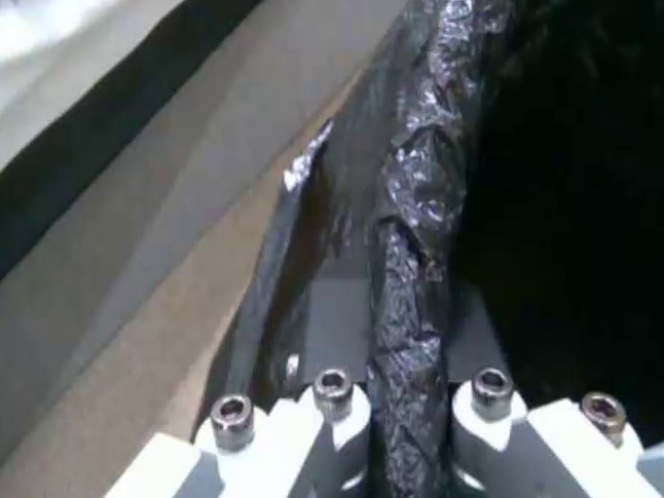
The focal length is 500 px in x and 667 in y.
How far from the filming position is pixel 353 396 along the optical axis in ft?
0.31

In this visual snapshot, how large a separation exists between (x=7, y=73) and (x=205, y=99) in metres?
0.30

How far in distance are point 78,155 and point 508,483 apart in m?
0.47

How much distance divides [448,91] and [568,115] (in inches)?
3.84

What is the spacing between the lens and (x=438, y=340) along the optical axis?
9.6 centimetres

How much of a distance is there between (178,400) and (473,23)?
50.0 cm

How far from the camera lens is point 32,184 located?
0.44 m

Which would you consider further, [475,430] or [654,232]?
[654,232]

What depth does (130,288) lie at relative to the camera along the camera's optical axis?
61.5cm

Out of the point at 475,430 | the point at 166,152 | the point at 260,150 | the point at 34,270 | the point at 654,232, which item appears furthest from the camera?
the point at 260,150

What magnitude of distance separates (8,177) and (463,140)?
0.43 meters

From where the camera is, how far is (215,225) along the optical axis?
697mm

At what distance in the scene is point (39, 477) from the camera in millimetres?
528

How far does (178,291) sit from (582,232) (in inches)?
20.71

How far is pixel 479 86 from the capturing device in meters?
0.11

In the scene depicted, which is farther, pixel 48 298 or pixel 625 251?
pixel 48 298

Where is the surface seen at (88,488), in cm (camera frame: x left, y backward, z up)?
(24.6, -50.6, -18.2)

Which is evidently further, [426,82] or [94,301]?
[94,301]

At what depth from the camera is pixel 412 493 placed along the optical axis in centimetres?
8.8

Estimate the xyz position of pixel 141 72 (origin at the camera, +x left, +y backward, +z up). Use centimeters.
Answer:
(18.4, -48.8, 12.8)

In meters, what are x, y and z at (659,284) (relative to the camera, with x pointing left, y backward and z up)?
(-0.136, -0.205, -0.011)

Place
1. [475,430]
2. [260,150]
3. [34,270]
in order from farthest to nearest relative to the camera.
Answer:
1. [260,150]
2. [34,270]
3. [475,430]

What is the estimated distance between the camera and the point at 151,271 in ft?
2.08
